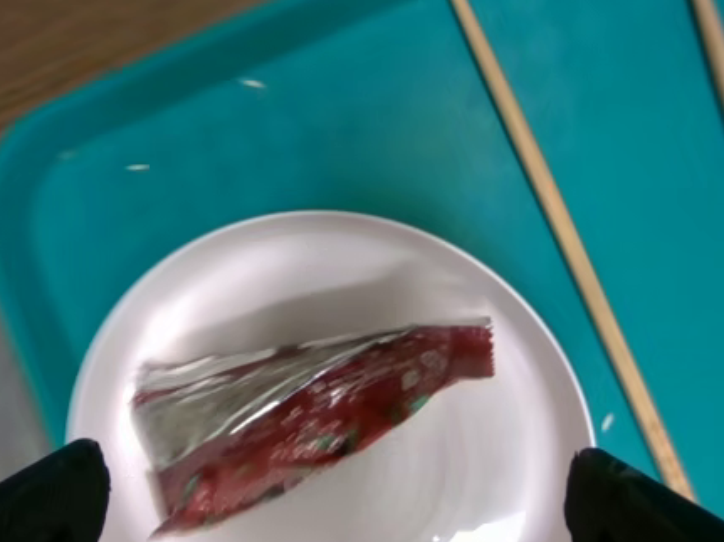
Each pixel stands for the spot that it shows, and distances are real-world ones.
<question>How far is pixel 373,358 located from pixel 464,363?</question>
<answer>3.5 cm</answer>
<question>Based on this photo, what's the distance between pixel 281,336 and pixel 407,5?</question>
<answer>12.9 cm</answer>
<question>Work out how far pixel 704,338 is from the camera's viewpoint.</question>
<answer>20.0 cm</answer>
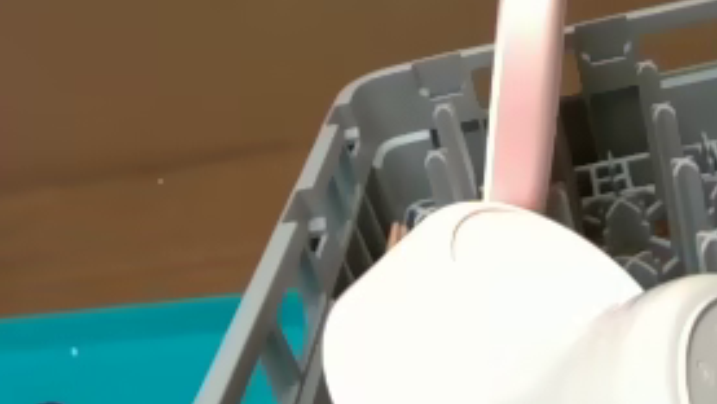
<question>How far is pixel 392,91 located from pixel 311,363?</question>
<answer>19.2 cm</answer>
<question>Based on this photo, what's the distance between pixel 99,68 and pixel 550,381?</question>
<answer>60.0 cm</answer>
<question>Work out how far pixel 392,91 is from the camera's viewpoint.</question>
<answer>47.3 cm</answer>
